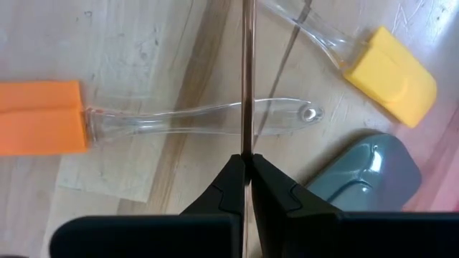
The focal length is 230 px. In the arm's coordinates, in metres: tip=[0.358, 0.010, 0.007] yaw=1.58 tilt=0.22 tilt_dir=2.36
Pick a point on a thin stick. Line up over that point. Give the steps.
Thin stick: pixel (247, 140)
Where the gripper would land: (244, 156)
Error right in the picture ≈ 0.000 m
Error up in the picture ≈ 0.010 m
Picture right, in the arm's axes = (cos(yaw), sin(yaw)) = (cos(1.58), sin(1.58)) = (-0.009, 1.000)
Picture up, in the arm's axes = (-sin(yaw), cos(yaw)) = (-1.000, -0.009)
Move = error right × picture right + error up × picture up = 0.000 × (-0.009, 1.000) + 0.010 × (-1.000, -0.009) = (-0.010, 0.000) m
New position = tip + move = (0.358, 0.010) + (-0.010, 0.000) = (0.348, 0.010) m
Distance to move = √((-0.010)² + 0.000²) = 0.010 m
Already lined up (within 0.02 m)? 0.010 < 0.02, so yes
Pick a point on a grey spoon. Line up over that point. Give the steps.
Grey spoon: pixel (366, 175)
Where the gripper would land: (244, 156)
Error right in the picture ≈ 0.074 m
Error up in the picture ≈ -0.016 m
Picture right, in the arm's axes = (cos(yaw), sin(yaw)) = (cos(1.58), sin(1.58)) = (-0.009, 1.000)
Picture up, in the arm's axes = (-sin(yaw), cos(yaw)) = (-1.000, -0.009)
Move = error right × picture right + error up × picture up = 0.074 × (-0.009, 1.000) + (-0.016) × (-1.000, -0.009) = (0.015, 0.074) m
New position = tip + move = (0.358, 0.010) + (0.015, 0.074) = (0.373, 0.084) m
Distance to move = √(0.015² + 0.074²) = 0.076 m
Already lined up (within 0.02 m)? 0.076 ≥ 0.02, so no
